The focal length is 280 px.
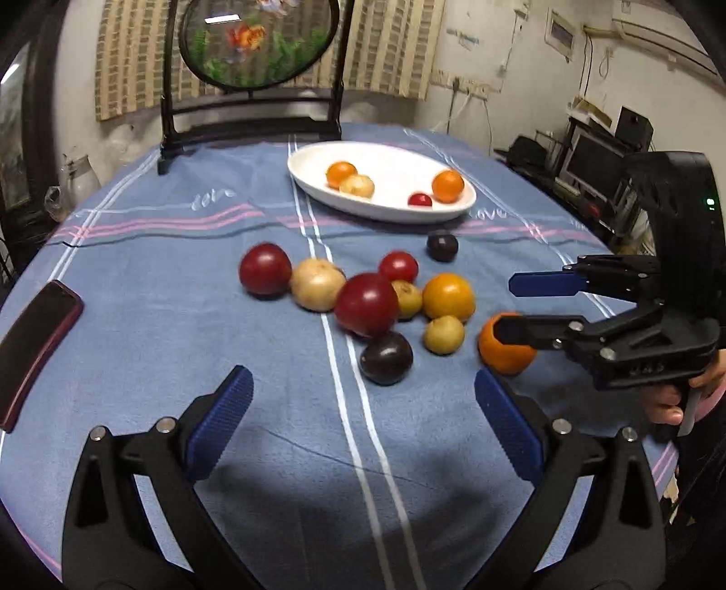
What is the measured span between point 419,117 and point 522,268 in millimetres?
1131

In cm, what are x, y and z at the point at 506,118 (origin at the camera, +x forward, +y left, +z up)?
(115.2, -77.3, 91.2)

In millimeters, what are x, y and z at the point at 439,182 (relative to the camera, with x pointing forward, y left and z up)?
(335, -99, 137)

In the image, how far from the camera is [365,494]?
0.106 m

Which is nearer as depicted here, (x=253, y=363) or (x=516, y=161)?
(x=253, y=363)

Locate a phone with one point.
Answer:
(36, 345)

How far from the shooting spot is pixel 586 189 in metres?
1.086

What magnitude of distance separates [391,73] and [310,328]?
106.4 cm

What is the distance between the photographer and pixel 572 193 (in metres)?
0.924

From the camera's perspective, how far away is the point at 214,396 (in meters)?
0.081

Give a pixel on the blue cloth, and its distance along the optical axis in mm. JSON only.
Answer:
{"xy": [136, 327], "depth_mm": 153}

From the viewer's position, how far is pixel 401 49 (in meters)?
0.776

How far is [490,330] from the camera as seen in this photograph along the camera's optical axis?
0.567 ft

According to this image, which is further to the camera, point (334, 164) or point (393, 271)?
point (334, 164)

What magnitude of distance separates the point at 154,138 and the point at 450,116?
4.488 ft

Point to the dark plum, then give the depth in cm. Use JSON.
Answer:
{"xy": [386, 359], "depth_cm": 15.0}

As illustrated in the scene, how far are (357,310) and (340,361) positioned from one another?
0.110 ft

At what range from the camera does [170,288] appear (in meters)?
0.186

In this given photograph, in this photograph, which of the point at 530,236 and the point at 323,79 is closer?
the point at 530,236

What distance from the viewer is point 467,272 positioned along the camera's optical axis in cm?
25.6
